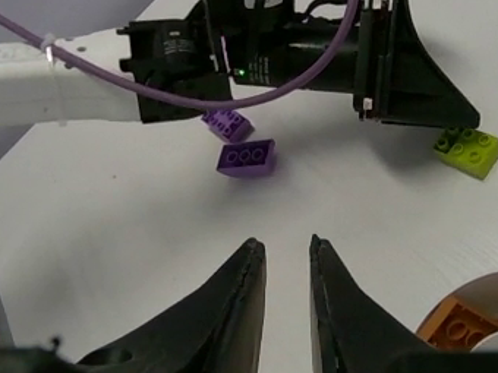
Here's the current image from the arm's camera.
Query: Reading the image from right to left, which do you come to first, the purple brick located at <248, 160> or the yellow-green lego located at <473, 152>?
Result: the yellow-green lego
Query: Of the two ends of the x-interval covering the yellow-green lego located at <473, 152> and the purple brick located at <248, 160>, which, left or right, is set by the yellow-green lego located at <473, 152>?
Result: right
